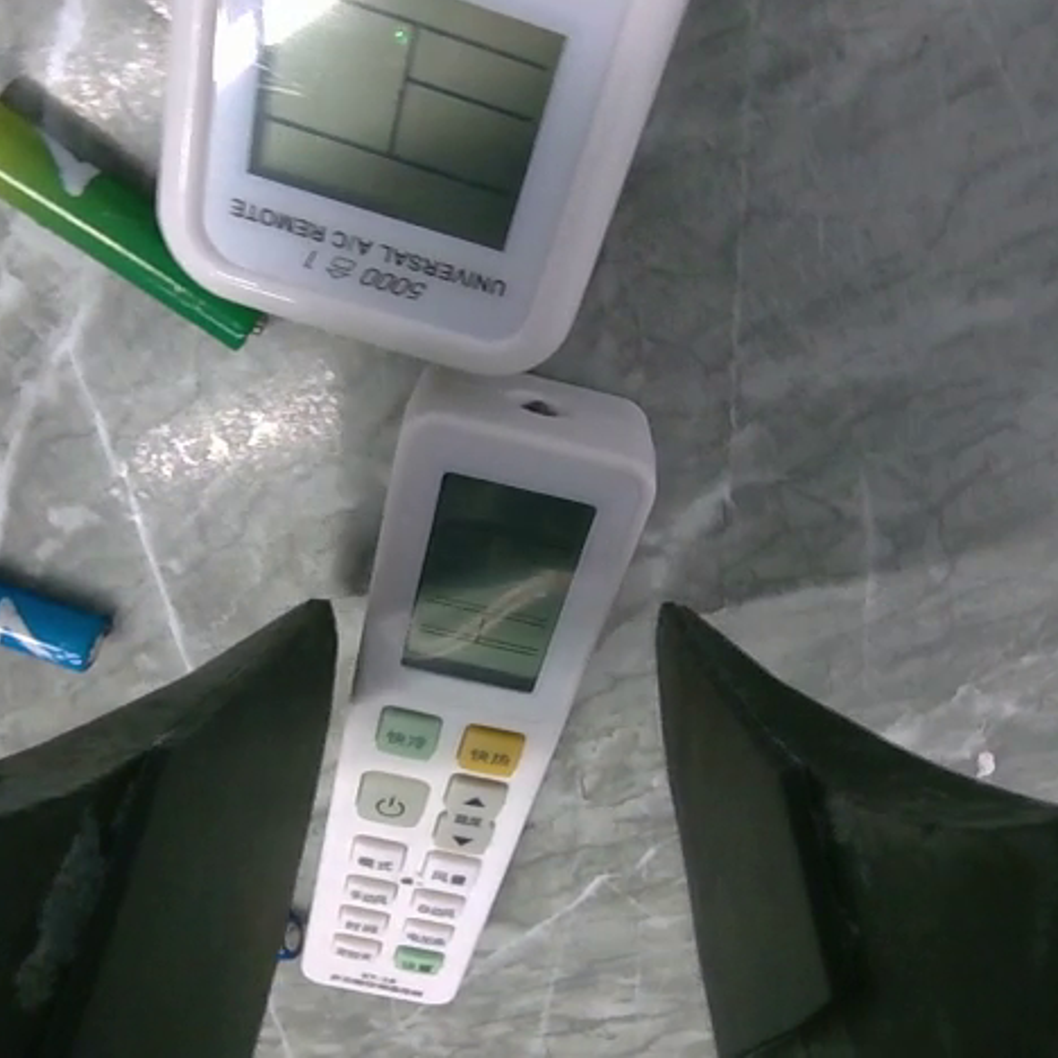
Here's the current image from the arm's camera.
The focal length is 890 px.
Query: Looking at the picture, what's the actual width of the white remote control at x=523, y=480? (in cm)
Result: Around 3.4 centimeters
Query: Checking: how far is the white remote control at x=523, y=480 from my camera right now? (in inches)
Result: Around 4.7 inches
